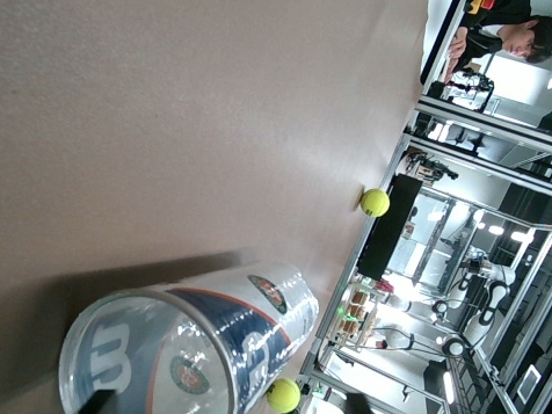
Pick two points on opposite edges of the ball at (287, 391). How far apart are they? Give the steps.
Actual size: about 6.9 cm
Edge pixels: (272, 407), (296, 383)
Apparent size = sqrt((296 - 272)^2 + (407 - 383)^2) = 34 px
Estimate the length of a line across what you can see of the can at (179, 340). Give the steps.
Actual size: about 7.0 cm
Edge pixels: (126, 291), (250, 407)
Apparent size = sqrt((250 - 126)^2 + (407 - 291)^2) = 170 px
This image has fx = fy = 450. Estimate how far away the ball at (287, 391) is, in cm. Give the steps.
Distance from the camera = focal length * actual size / apparent size = 450 * 6.9 / 34 = 91.3 cm
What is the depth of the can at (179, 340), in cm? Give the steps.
Distance from the camera = focal length * actual size / apparent size = 450 * 7.0 / 170 = 18.5 cm
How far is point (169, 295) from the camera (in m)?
0.17
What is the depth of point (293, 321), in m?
0.26
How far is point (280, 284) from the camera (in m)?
0.27
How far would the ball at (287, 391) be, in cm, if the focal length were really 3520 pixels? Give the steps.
Distance from the camera = focal length * actual size / apparent size = 3520 * 6.9 / 34 = 714.4 cm
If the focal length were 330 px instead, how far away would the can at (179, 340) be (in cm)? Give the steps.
Distance from the camera = focal length * actual size / apparent size = 330 * 7.0 / 170 = 13.6 cm
